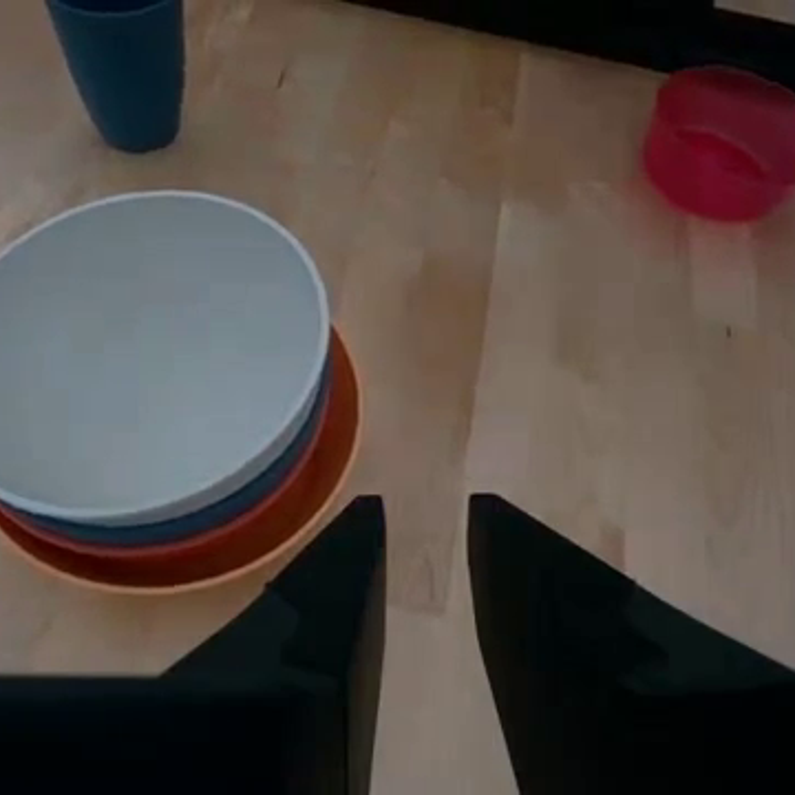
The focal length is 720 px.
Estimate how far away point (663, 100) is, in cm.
52.5
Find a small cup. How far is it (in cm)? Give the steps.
Pixel: (118, 34)
Endpoints: (73, 76), (182, 76)
Size in the image = 182 - 73 = 109 px
Physical size ~ 6.3 cm
Depth = focal length * physical size / size in the image = 720 * 6.3 / 109 = 41.6 cm
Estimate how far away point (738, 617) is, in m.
0.354
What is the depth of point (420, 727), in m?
0.314
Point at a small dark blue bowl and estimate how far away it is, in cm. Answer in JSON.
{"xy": [166, 531], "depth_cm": 25.2}
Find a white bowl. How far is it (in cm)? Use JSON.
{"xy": [133, 350], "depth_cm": 32.7}
